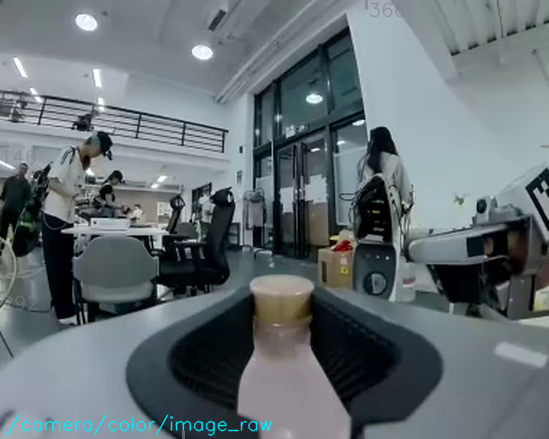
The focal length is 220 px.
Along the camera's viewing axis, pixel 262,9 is 3.3 meters out.
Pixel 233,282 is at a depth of 3.0 meters.
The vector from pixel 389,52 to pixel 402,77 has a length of 0.5 meters.
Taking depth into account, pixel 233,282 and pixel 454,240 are 3.0 meters apart.
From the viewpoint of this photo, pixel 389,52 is 2.3 meters away.
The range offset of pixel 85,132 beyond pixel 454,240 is 3.7 meters.
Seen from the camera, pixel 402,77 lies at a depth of 2.3 meters.
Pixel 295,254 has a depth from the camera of 4.5 meters.
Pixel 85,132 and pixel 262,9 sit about 4.8 meters from each other.
